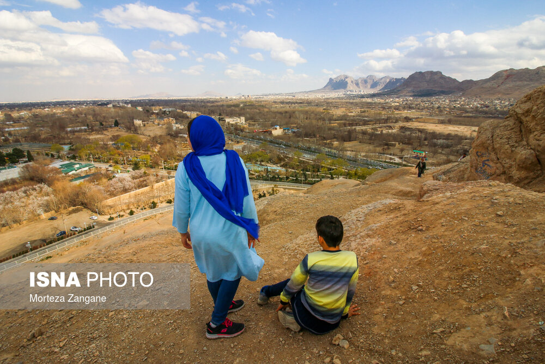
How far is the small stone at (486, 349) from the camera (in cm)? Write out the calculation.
Edge pixels: (478, 348), (495, 348)
Real span ≈ 10.8 cm
Apparent span = 495 - 478 = 17 px
Focal length ≈ 270 px
Depth = focal length · real span / apparent span = 270 · 10.8 / 17 = 171.5 cm
